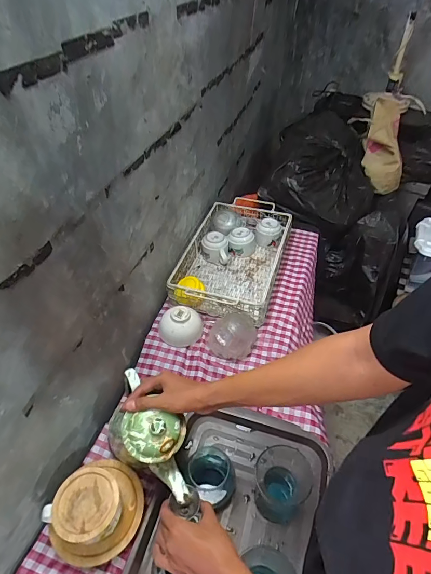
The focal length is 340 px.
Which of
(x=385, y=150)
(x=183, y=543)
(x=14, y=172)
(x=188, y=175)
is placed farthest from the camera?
(x=385, y=150)

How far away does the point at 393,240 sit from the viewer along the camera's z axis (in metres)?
1.151

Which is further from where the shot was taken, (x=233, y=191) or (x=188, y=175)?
(x=233, y=191)

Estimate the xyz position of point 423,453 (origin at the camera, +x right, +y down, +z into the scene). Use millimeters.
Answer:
(156, 124, 258)

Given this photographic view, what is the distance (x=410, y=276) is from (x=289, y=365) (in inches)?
52.63

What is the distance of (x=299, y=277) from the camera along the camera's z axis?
3.347 feet

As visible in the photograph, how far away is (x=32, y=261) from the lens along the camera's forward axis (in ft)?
1.521

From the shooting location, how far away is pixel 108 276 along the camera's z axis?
0.646 m

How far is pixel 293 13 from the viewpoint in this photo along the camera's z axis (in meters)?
1.279

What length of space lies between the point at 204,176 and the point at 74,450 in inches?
31.60

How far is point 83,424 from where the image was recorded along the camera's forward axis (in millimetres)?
679

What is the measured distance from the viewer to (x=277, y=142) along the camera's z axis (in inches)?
71.44

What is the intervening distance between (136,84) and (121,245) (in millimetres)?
288

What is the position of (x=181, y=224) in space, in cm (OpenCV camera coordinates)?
(-9.5, -17.4, 96.7)

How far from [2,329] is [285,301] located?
0.676 metres

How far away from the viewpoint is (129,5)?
0.521m

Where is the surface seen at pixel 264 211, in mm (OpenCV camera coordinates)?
(157, -245, 1118)

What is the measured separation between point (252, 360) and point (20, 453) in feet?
1.592

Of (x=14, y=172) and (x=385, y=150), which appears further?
(x=385, y=150)

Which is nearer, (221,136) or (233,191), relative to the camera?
(221,136)

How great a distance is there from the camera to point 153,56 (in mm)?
632

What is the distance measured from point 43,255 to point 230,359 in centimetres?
48.3

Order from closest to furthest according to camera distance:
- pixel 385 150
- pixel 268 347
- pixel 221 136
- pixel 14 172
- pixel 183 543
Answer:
pixel 14 172, pixel 183 543, pixel 268 347, pixel 221 136, pixel 385 150
